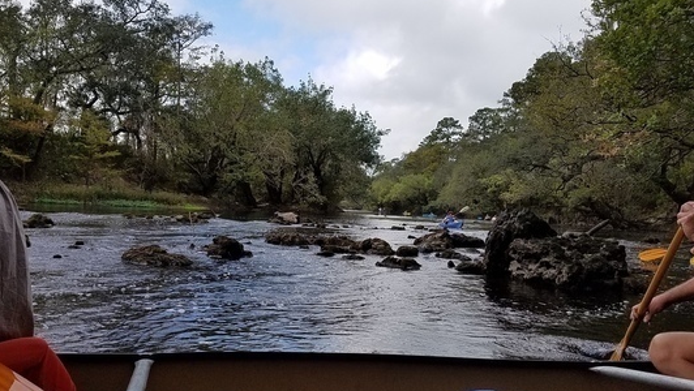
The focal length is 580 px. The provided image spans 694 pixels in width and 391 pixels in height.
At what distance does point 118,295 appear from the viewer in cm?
1005

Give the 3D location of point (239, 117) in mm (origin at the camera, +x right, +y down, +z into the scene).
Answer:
(-8728, -6291, 46885)

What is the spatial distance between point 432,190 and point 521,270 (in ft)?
198

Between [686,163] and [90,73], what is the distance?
39.1 m

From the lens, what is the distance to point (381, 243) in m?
19.2

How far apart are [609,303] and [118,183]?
38294mm

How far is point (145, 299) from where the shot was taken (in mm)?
9840

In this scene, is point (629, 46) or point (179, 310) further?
point (629, 46)

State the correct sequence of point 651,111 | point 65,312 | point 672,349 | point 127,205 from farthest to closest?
1. point 127,205
2. point 651,111
3. point 65,312
4. point 672,349

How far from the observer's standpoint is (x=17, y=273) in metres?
2.44

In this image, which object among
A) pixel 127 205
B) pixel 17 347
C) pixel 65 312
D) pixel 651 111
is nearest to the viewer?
pixel 17 347

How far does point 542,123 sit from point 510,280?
2045cm

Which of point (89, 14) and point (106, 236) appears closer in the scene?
point (106, 236)

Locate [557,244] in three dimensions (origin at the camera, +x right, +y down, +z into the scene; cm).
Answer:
(515, 119, 1435)

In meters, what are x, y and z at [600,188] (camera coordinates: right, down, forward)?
(13.03, -0.37, 30.19)

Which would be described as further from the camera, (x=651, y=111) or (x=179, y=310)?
(x=651, y=111)

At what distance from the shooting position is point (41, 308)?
8.73 metres

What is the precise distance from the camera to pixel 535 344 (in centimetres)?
810

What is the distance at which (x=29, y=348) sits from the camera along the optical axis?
98.7 inches

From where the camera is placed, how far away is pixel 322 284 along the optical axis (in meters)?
12.3

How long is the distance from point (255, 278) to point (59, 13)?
36785 mm

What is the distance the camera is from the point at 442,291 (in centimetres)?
1204

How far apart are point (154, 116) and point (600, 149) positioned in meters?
34.3
